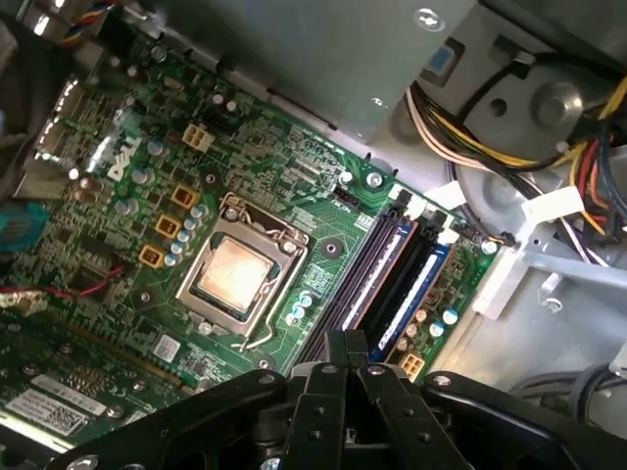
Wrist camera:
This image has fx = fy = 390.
> Distance to the green motherboard seen at (119, 196) exceeds distance to the point at (6, 67) by how much? Tell me briefly.
by 3in
> Quick one: depth of the point at (461, 49)? Tell me briefly.
Maybe 8in.
> Depth to the point at (458, 157), please. Tell me briefly.
Depth: 8in.
> which one closer to camera, the point at (397, 117) or the point at (92, 41)? Tell me briefly.
Closer: the point at (92, 41)
> What's the depth of the point at (101, 271) in this frame? Answer in a sentence.
It's 8in away.
> The point at (431, 93) — depth? Tell me briefly.
Somewhere near 8in.
